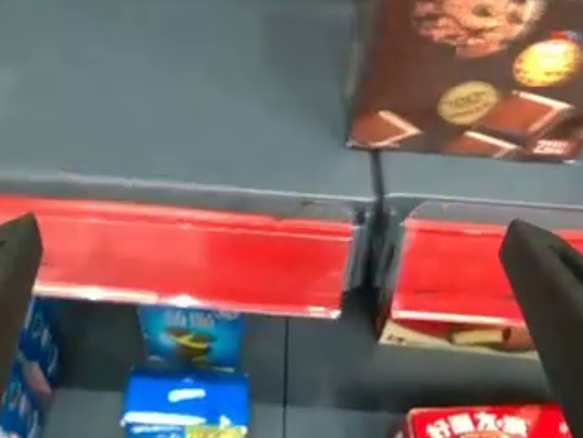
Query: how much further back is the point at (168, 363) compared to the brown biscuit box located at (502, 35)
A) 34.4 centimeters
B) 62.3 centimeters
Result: A)
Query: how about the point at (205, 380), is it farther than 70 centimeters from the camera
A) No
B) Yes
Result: A)
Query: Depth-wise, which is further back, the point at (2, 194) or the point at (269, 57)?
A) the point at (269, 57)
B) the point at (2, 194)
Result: A)
